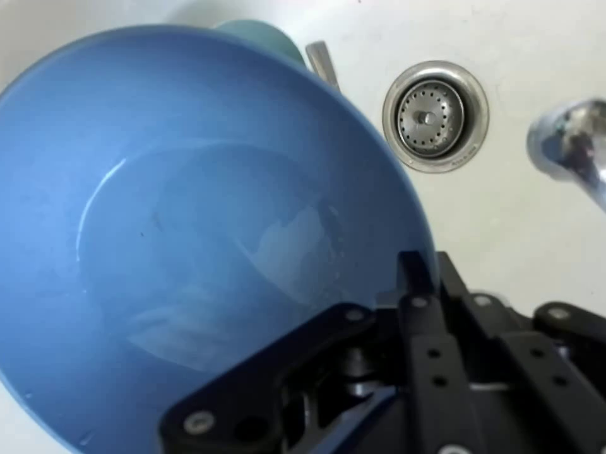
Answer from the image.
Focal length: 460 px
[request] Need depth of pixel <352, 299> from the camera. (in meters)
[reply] 0.199 m
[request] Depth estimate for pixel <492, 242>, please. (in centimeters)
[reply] 46.7 cm
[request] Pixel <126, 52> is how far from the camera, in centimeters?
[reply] 15.6 cm
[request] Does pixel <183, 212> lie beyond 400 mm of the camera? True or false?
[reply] false
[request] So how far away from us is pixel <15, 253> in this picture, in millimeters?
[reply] 187 mm
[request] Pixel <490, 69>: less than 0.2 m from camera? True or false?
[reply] false
